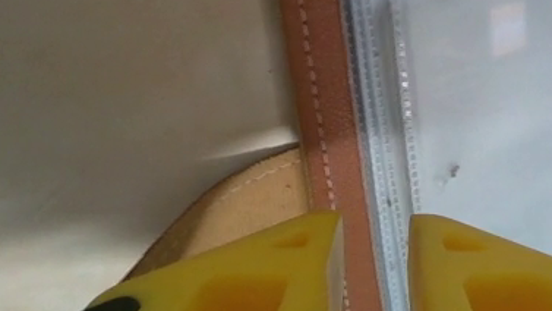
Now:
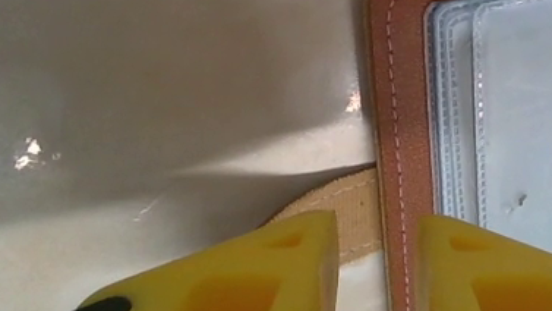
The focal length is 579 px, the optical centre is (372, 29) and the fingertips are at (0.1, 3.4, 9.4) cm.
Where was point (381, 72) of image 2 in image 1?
[296, 45]
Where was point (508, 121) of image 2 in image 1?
[435, 90]
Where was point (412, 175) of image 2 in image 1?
[338, 152]
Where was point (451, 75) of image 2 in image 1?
[372, 45]
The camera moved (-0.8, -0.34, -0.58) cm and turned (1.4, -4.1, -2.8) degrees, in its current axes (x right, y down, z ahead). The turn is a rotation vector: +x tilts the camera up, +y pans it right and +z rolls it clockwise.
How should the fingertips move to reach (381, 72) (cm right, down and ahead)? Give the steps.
Match in image 1: (296, 45)
Lens distortion: small
Corrected for the turn = (296, 45) rotated by (-1.4, 4.1, 2.8) degrees = (337, 56)
Disparity in x = 337 - 381 = -44 px
Pixels from centre = 337 - 372 = -35 px
Depth = (focal length * move right - pixels from centre * move ahead) / disparity = (579 * (-0.8) - (-35) * (-0.58)) / (-44) = (-463.2 - 20.3) / (-44) = -483.5 / (-44) = 11.0 cm
Right of the camera = (x - centre x) * depth / focal length = (381 - 372) * 11.0 / 579 = 0.2 cm
Down from the camera = (y - centre y) * depth / focal length = (72 - 29) * 11.0 / 579 = 0.8 cm
From the fingertips = (right, down, depth) - fingertips = (0.2, 0.8, 11.0) - (0.1, 3.4, 9.4) = (0.1, -2.6, 1.6) cm
Between the fingers? no
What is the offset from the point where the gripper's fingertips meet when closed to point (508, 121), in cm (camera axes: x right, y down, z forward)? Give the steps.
Match in image 1: (435, 90)
Lens distortion: small
Corrected for the turn = (435, 90) rotated by (-1.4, 4.1, 2.8) degrees = (474, 109)
Disparity in x = 474 - 508 = -34 px
Pixels from centre = 474 - 372 = 102 px
Depth = (focal length * move right - pixels from centre * move ahead) / disparity = (579 * (-0.8) - 102 * (-0.58)) / (-34) = (-463.2 - (-59.16)) / (-34) = -404.04 / (-34) = 11.9 cm
Right of the camera = (x - centre x) * depth / focal length = (508 - 372) * 11.9 / 579 = 2.8 cm
Down from the camera = (y - centre y) * depth / focal length = (121 - 29) * 11.9 / 579 = 1.9 cm
From the fingertips = (right, down, depth) - fingertips = (2.8, 1.9, 11.9) - (0.1, 3.4, 9.4) = (2.7, -1.5, 2.5) cm
Between the fingers? no
